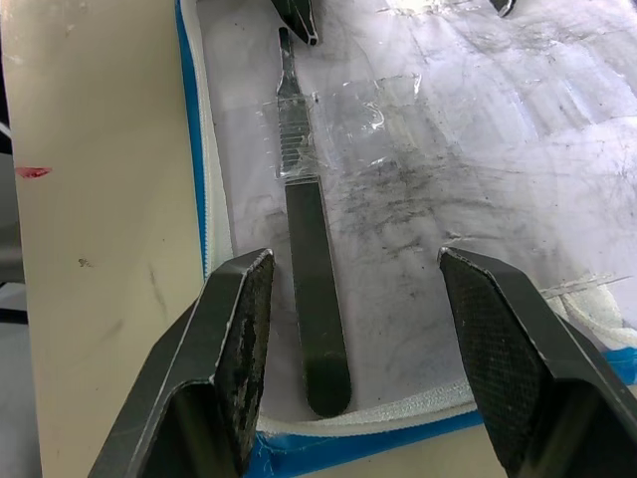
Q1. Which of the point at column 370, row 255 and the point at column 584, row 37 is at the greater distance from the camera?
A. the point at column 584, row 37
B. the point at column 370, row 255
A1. A

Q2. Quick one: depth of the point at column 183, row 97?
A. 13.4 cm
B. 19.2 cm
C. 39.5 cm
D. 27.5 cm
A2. A

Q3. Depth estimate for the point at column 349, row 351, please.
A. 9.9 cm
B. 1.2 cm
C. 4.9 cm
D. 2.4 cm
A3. A

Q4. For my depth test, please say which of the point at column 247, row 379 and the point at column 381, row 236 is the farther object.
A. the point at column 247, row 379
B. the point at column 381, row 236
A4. B

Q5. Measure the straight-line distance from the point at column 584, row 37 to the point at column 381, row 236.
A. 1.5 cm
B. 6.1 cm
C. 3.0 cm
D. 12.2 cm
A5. D

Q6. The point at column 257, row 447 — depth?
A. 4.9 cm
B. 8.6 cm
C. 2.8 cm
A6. B

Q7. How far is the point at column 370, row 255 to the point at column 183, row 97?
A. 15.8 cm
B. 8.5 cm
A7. B

